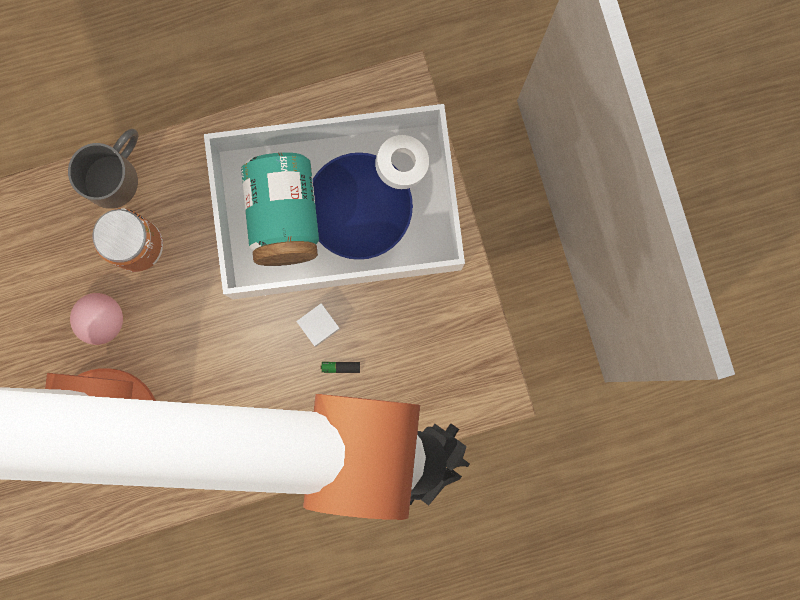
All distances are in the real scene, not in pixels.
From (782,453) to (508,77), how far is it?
82.1cm

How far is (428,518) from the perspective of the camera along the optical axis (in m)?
2.927

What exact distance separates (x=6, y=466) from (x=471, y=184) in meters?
1.578

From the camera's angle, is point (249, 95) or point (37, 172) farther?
point (249, 95)

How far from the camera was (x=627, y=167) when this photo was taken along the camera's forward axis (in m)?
2.067

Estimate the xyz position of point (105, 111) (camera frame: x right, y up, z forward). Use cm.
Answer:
(-52.3, 33.5, 296.4)

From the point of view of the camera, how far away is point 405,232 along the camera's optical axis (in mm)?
2127

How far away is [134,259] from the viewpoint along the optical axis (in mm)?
2054

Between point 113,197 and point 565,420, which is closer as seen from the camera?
point 113,197

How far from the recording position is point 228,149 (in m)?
2.171

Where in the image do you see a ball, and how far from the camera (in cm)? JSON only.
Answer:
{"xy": [96, 318], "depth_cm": 210.7}

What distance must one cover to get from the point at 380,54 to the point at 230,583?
0.971 m

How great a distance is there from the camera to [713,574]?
9.588ft

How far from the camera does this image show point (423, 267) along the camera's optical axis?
6.748ft

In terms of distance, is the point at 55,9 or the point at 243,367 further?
the point at 55,9

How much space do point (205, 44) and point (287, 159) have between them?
3.185 feet

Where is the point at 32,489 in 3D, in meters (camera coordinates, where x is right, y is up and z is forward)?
(-0.476, -0.245, 2.161)

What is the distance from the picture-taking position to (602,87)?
2.071m
